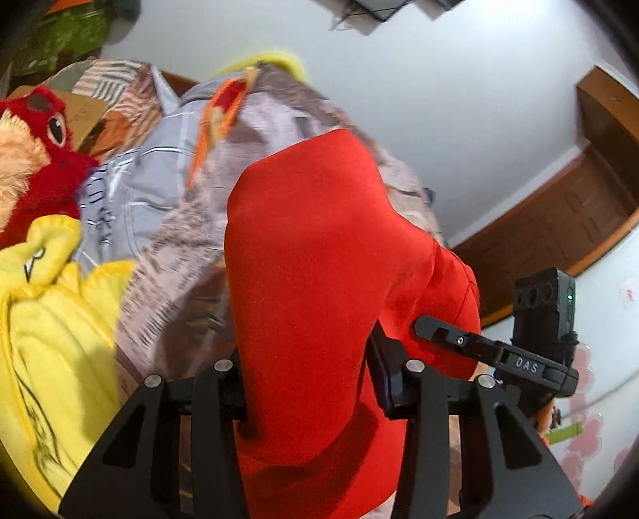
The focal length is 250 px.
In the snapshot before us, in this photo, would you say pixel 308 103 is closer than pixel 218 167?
No

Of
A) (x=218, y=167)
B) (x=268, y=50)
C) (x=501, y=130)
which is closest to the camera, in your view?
(x=218, y=167)

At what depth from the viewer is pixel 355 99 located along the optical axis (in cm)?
109.5

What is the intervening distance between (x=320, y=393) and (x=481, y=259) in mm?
2344

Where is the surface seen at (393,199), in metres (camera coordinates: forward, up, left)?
(0.592, 0.146, -0.184)

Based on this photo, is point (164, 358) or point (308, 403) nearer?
point (308, 403)

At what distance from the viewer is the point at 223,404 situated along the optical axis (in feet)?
0.196

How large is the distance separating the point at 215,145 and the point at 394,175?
499 mm

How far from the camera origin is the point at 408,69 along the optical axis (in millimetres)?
928

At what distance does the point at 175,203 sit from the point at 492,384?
0.325 meters

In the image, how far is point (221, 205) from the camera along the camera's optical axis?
12.29 inches

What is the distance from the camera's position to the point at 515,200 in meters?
1.704

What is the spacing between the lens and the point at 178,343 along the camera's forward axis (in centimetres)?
21.5

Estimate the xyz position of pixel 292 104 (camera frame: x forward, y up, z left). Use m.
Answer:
(0.359, 0.260, 0.048)

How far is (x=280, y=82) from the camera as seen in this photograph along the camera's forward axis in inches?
13.53

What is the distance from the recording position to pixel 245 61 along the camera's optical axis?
85.0cm

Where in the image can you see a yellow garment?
[52, 319]

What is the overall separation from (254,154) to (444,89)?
1.323 metres
